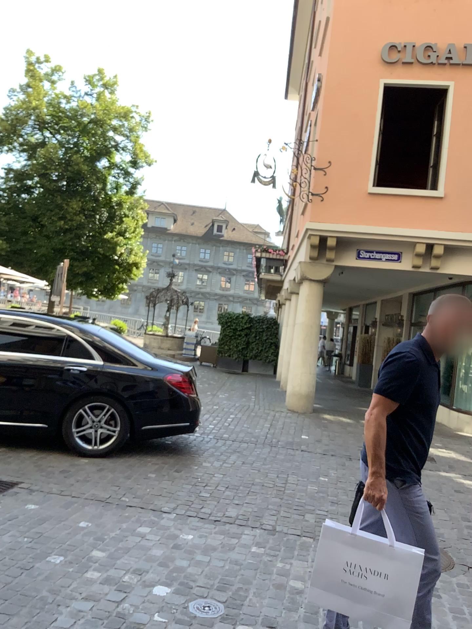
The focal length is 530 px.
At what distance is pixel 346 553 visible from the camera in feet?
7.23

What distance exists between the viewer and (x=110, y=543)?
3537mm

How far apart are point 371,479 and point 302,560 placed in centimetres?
161

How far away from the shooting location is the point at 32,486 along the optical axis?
455 centimetres

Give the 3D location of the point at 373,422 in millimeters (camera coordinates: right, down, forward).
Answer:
(604, 486, 2332)

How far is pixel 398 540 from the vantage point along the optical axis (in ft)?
7.51

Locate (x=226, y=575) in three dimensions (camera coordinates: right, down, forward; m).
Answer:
(-0.07, 1.62, 3.25)

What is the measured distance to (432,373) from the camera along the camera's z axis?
8.06ft

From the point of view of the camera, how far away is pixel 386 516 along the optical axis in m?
2.30

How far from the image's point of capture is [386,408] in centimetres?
238

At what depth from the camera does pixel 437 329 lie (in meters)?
2.39

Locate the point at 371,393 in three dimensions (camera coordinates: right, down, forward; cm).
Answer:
(60, 36, 235)

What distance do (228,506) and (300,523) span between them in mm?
647

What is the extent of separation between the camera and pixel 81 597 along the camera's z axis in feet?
9.16
